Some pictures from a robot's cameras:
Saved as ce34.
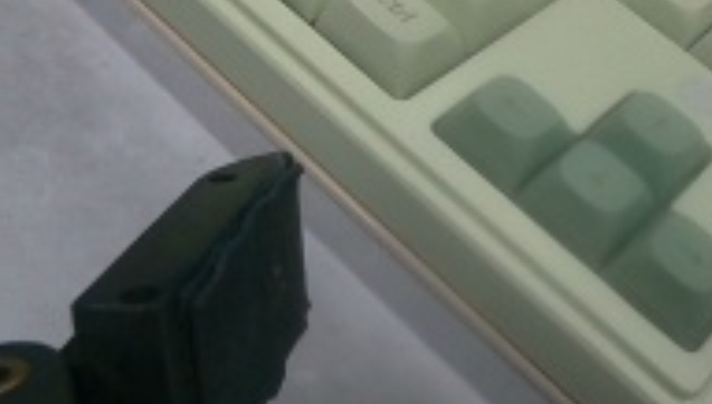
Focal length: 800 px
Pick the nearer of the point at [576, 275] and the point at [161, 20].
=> The point at [576, 275]
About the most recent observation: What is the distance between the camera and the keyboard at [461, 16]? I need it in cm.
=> 14.7 cm
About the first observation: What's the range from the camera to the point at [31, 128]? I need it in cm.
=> 15.3 cm
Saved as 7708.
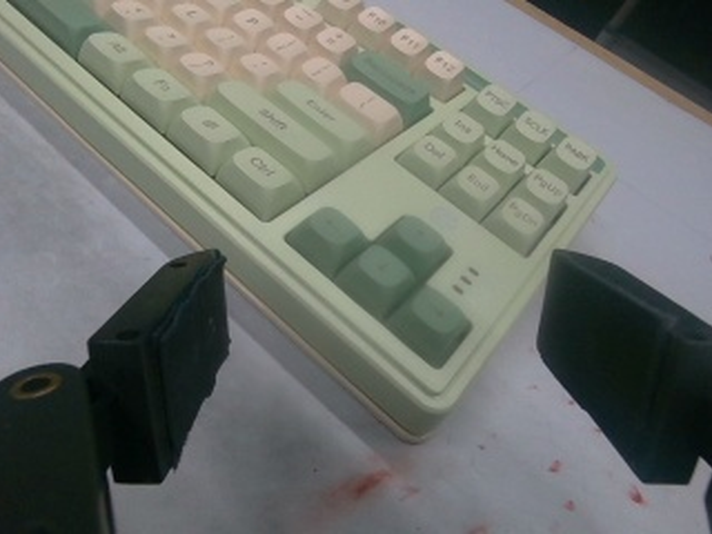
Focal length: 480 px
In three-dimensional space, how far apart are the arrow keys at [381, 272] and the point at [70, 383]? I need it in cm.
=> 8.4 cm
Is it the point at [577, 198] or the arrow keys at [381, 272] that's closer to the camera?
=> The arrow keys at [381, 272]
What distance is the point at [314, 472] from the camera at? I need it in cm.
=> 12.4 cm
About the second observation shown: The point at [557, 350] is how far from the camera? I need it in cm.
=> 9.1 cm
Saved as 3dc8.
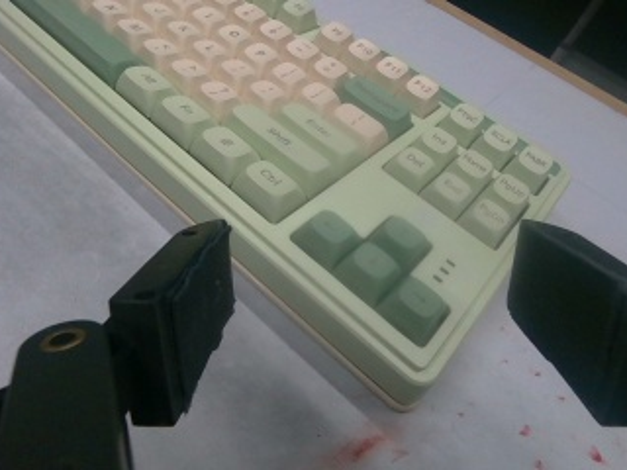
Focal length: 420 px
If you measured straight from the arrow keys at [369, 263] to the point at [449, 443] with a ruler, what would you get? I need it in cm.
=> 6.5 cm
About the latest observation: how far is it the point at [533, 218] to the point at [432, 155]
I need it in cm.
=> 5.1 cm
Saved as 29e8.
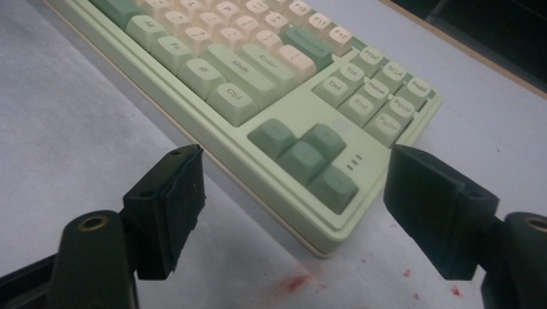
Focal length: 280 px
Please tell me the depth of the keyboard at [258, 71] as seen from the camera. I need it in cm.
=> 16.3 cm
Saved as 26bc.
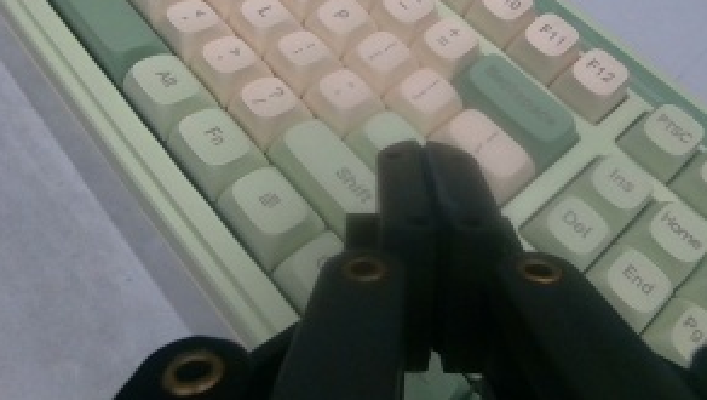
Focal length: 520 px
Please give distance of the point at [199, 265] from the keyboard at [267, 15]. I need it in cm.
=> 7.7 cm
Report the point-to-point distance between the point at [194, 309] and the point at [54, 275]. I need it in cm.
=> 3.7 cm
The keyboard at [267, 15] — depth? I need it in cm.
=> 15.6 cm
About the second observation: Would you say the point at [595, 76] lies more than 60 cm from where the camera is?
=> No
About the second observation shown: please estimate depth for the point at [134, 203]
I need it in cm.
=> 15.7 cm
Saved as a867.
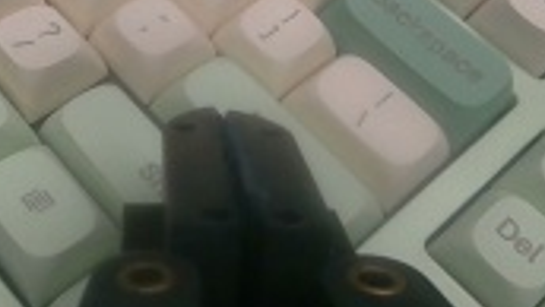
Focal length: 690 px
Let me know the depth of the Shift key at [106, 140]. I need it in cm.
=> 10.8 cm
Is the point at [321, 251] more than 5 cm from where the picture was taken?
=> Yes
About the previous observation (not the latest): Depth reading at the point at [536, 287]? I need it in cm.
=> 6.8 cm
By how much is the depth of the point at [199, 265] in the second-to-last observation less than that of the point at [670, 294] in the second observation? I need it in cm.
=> 9.0 cm
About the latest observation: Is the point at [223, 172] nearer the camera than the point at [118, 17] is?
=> Yes
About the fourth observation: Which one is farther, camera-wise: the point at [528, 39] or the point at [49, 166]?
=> The point at [528, 39]
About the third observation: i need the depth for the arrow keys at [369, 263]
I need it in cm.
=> 13.8 cm
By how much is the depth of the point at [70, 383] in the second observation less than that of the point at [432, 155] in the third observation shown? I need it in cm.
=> 12.0 cm
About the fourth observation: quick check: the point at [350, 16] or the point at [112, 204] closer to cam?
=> The point at [112, 204]
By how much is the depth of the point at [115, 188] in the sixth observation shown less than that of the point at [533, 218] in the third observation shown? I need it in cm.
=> 7.3 cm
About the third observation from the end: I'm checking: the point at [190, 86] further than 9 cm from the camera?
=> Yes
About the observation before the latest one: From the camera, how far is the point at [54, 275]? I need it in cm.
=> 13.9 cm
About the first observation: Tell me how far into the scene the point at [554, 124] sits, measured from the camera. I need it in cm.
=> 13.2 cm
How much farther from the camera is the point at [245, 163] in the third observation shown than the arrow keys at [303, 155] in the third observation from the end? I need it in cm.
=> 2.8 cm
